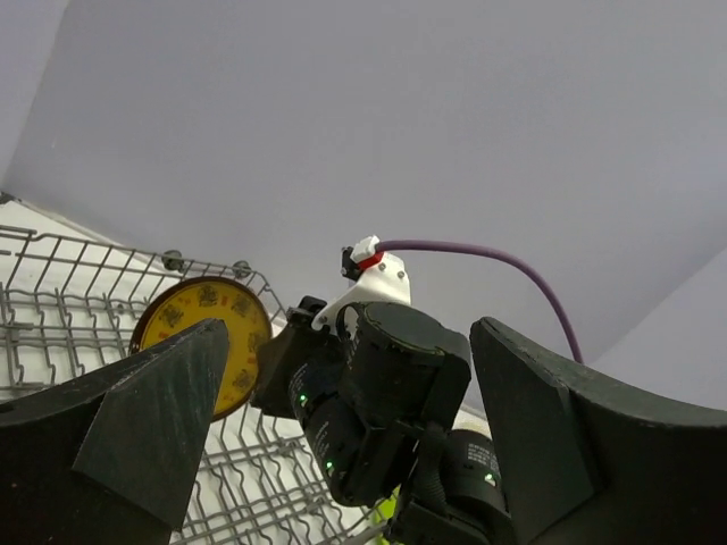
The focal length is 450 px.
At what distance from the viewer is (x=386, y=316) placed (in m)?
0.262

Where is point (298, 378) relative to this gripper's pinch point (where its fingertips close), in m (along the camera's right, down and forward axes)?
(-0.043, 0.055, 0.167)

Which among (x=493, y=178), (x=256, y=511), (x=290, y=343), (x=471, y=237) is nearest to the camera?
(x=290, y=343)

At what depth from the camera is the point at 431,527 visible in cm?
24.2

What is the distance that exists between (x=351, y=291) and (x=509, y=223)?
0.593m

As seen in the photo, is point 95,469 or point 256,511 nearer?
point 95,469

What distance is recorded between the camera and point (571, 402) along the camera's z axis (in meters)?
0.080

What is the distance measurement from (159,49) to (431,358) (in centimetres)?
59.6

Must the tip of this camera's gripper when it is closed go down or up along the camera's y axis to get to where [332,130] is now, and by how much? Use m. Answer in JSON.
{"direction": "up", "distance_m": 0.249}

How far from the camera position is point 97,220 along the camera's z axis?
713 mm

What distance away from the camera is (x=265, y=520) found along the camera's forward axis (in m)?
0.510

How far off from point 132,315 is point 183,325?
0.721ft

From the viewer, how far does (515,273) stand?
891 millimetres

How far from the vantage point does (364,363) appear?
0.251 metres

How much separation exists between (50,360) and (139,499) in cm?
50.8

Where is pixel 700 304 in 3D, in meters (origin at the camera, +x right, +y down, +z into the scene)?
(0.680, 0.053, 0.897)

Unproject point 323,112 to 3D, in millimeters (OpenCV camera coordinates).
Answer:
(-67, -253, 676)

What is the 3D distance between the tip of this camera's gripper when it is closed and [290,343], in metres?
0.188

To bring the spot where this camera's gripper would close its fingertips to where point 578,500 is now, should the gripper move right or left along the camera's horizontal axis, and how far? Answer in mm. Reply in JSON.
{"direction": "right", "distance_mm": 43}

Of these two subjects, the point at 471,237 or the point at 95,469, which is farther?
the point at 471,237

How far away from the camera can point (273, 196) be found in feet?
2.411

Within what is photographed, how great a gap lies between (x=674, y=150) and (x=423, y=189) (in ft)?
1.534

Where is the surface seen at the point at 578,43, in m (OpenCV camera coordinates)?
(0.326, -0.362, 0.676)

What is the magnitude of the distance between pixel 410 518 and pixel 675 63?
82.3 centimetres

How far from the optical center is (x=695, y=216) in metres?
0.881

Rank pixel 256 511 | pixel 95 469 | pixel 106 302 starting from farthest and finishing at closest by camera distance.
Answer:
pixel 106 302 → pixel 256 511 → pixel 95 469

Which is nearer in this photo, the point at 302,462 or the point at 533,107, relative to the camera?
the point at 302,462
